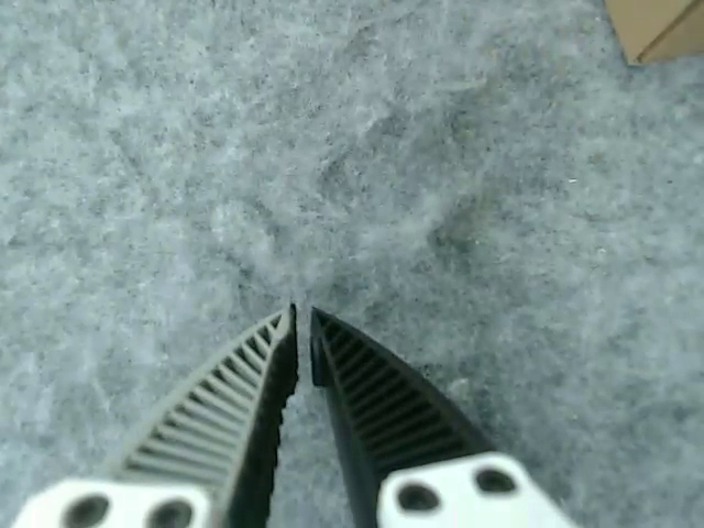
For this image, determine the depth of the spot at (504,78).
15.6 centimeters.
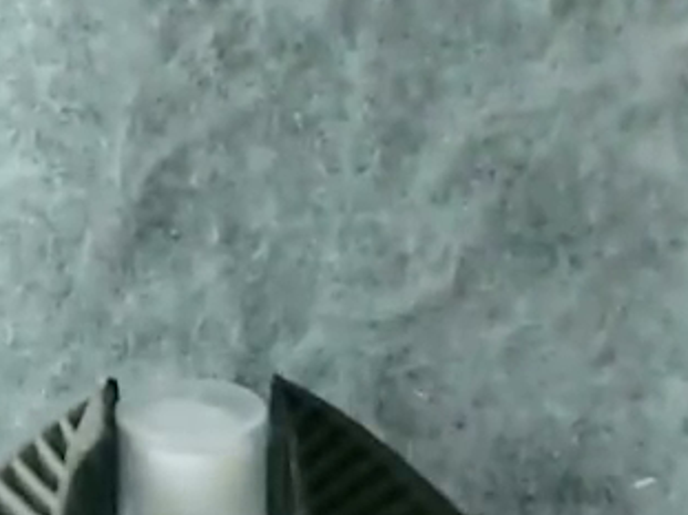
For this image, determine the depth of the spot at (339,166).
13.8 centimeters.
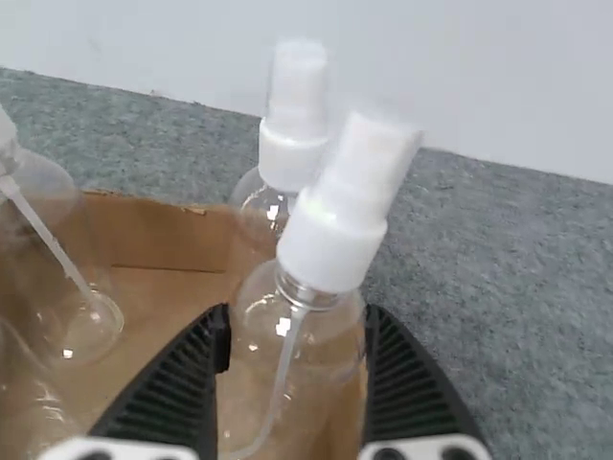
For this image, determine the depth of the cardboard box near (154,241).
22.3 centimeters.
